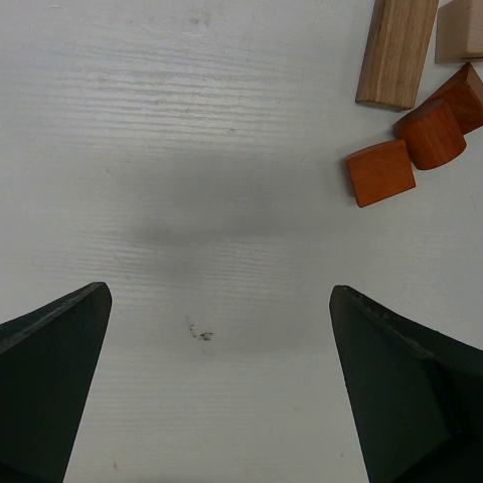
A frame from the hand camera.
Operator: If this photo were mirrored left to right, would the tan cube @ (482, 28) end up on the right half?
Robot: no
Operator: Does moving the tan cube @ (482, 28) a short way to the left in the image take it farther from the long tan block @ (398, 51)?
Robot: no
